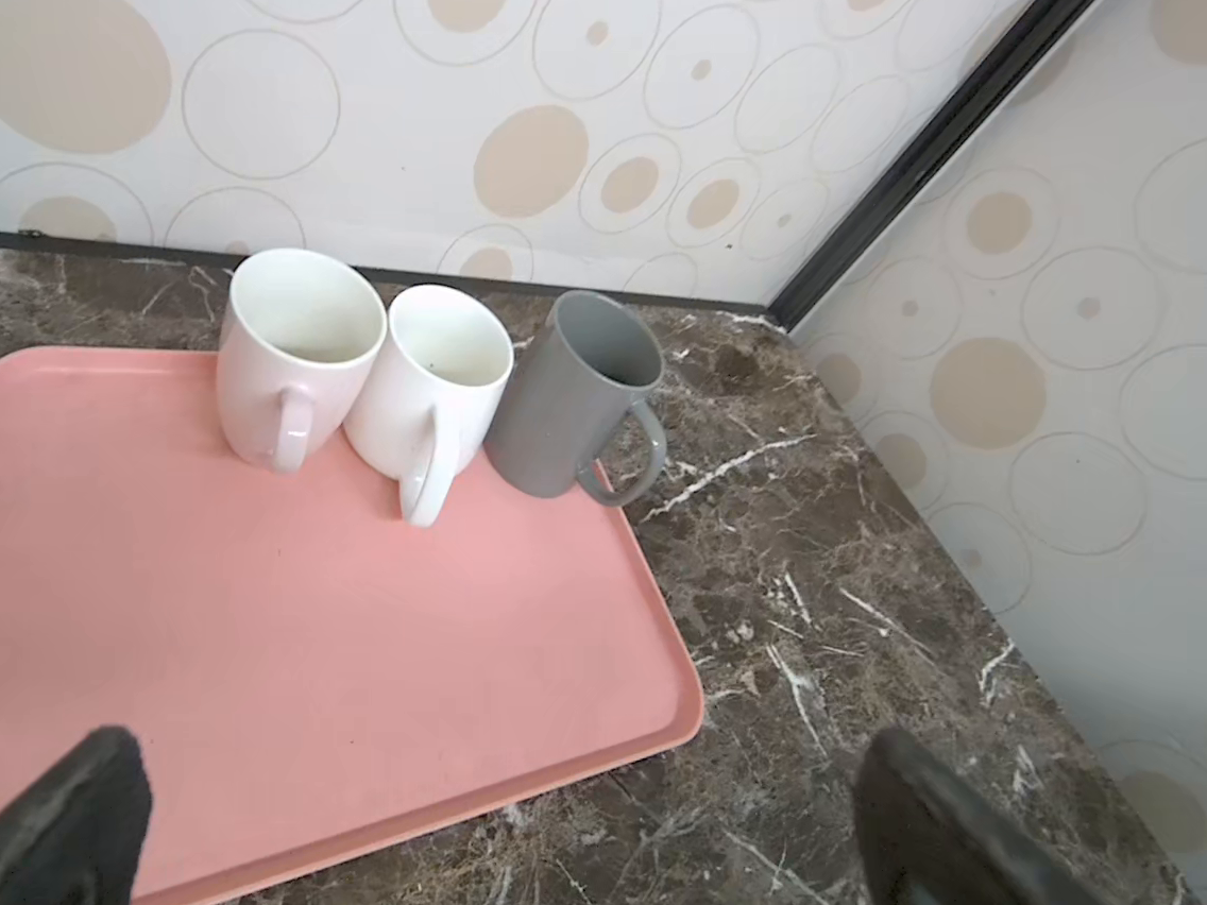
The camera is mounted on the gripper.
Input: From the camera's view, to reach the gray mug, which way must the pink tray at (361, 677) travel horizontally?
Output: right
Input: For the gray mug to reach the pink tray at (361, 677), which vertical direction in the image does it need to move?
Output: down
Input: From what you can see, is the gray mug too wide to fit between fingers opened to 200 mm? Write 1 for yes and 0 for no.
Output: 0
